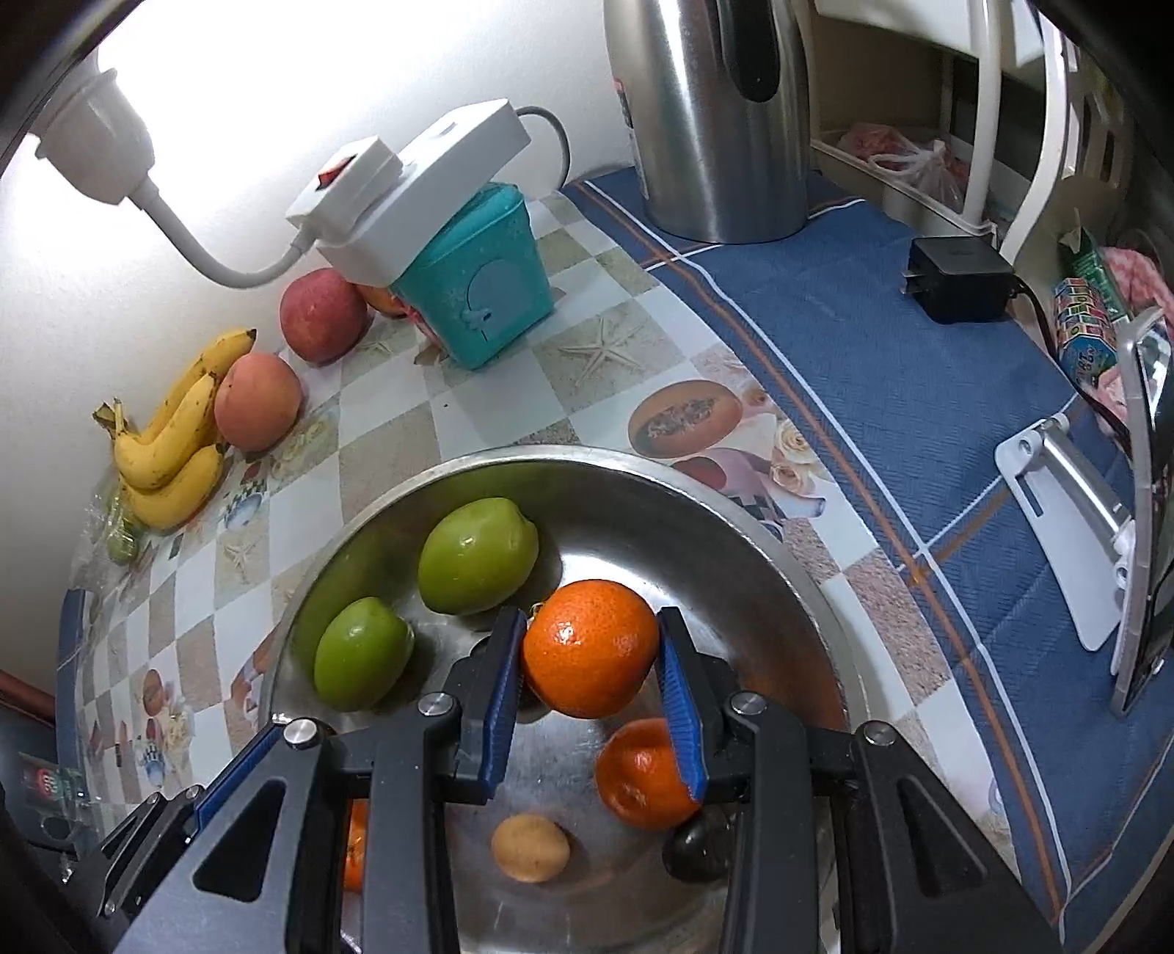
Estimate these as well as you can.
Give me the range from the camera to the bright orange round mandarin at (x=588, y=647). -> 0.096 m
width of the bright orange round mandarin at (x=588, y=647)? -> 0.030 m
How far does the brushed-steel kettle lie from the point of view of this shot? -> 0.196 m
